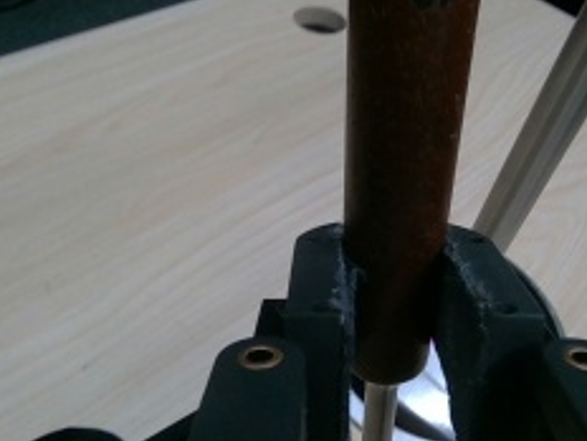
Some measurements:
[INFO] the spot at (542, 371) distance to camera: 2.7in
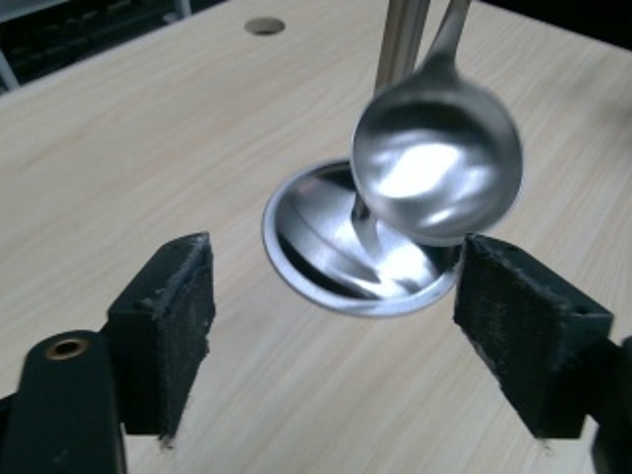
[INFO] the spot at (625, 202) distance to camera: 13.8in
